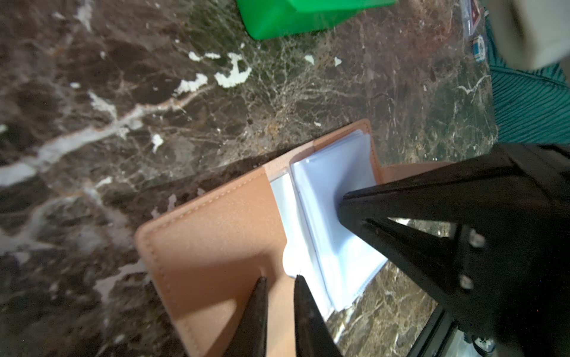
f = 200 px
Query: If I'm looking through this camera, how far away is the bluish plastic sleeves seen at <333, 185>? Give it in cm. Digits only.
Result: 13.1
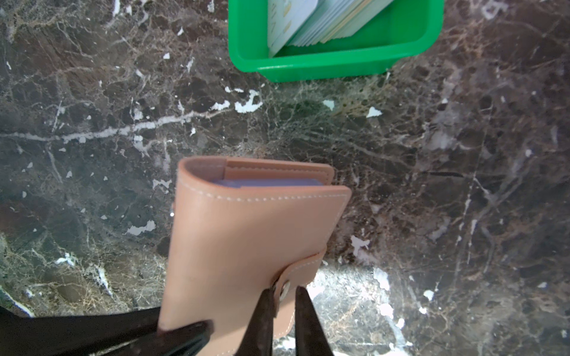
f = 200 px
Query: If I'm looking through this camera, how far away is pixel <84, 341>? Give it in cm. Digits only.
Result: 7.2
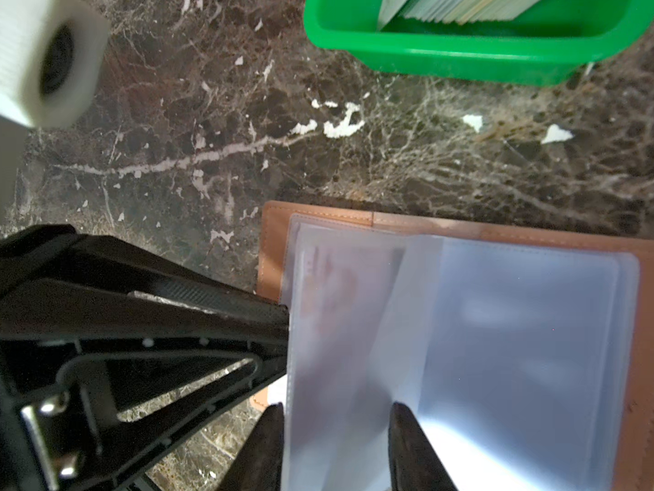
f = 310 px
Query: If I'm looking through this camera, how far away is the green tray seen at <467, 56>? Give it in cm. Digits only.
Result: 8.5
